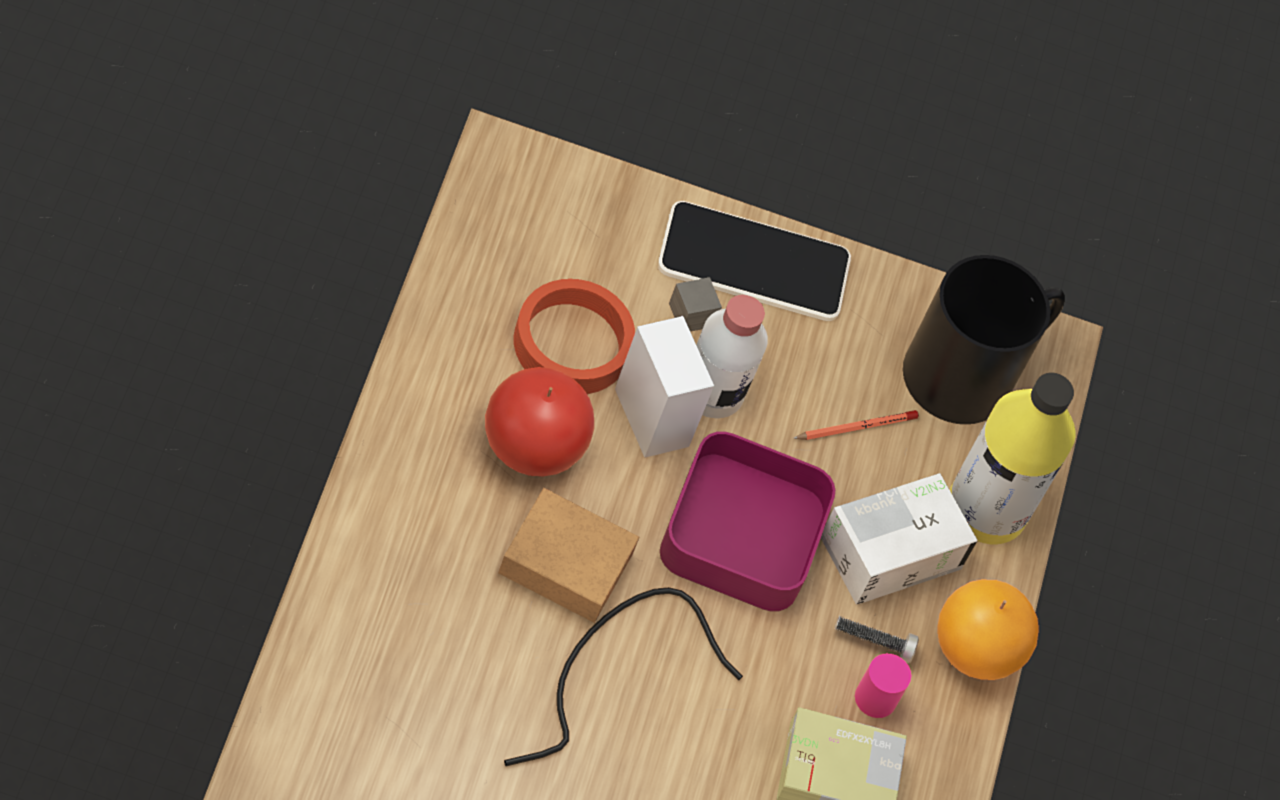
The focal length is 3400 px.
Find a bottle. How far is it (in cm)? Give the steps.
Pixel: (1015, 459)
Edge pixels: (979, 434), (1053, 478)
Apparent span = √((1053 - 979)² + (478 - 434)²) = 86 px
Actual span ≈ 6.5 cm
Depth = focal length · actual span / apparent span = 3400 · 6.5 / 86 = 257.0 cm
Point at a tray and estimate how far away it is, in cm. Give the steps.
Pixel: (747, 521)
Edge pixels: (680, 494), (816, 548)
Apparent span = √((816 - 680)² + (548 - 494)²) = 146 px
Actual span ≈ 11.3 cm
Depth = focal length · actual span / apparent span = 3400 · 11.3 / 146 = 263.2 cm
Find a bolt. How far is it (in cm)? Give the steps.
Pixel: (880, 637)
Edge pixels: (839, 615), (915, 651)
Apparent span = √((915 - 839)² + (651 - 615)²) = 84 px
Actual span ≈ 6.4 cm
Depth = focal length · actual span / apparent span = 3400 · 6.4 / 84 = 259.0 cm
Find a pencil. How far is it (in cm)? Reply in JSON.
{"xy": [859, 425], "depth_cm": 270.0}
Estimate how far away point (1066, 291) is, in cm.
394.7
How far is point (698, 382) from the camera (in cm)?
258.6
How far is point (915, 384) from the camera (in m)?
2.72
